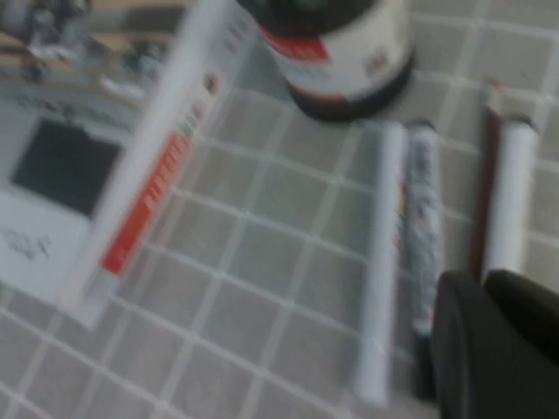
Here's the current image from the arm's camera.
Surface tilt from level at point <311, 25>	85°
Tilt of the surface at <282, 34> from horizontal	86°
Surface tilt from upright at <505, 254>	81°
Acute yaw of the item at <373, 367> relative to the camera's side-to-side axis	81°
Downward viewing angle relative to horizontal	61°
